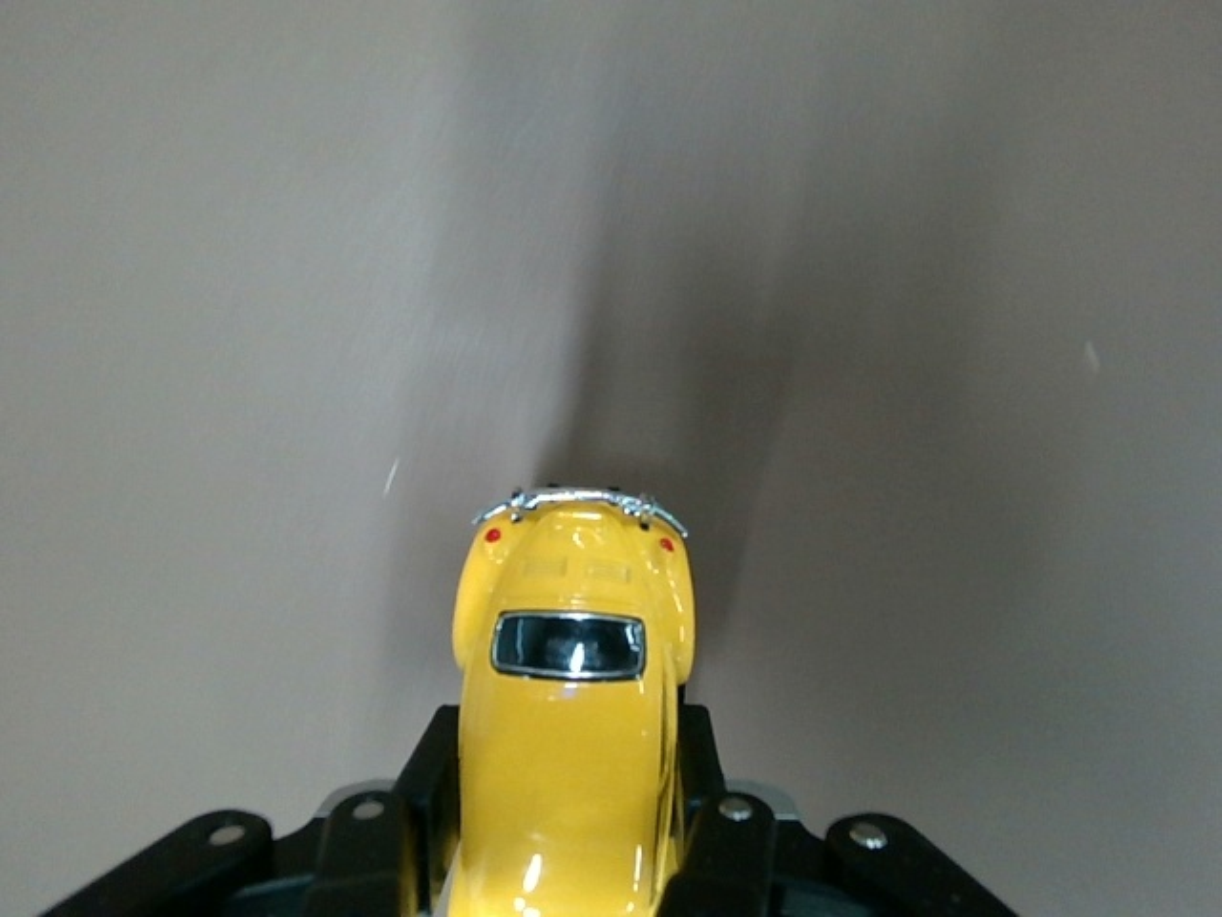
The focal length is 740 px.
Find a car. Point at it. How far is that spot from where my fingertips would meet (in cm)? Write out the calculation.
Where the fingertips would meet: pixel (570, 746), depth ≈ 16.4 cm
Car: pixel (575, 606), depth ≈ 12.9 cm
Forward = object depth - fingertip depth = 12.9 - 16.4 = -3.5 cm
Right of the fingertips ≈ 0.3 cm
Down from the fingertips ≈ -3.8 cm
Total distance = √(forward² + right² + down²) = √((-3.5)² + 0.3² + (-3.8)²) = 5.2 cm
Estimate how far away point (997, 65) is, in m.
0.164
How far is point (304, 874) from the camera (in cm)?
10.6
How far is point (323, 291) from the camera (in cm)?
17.2
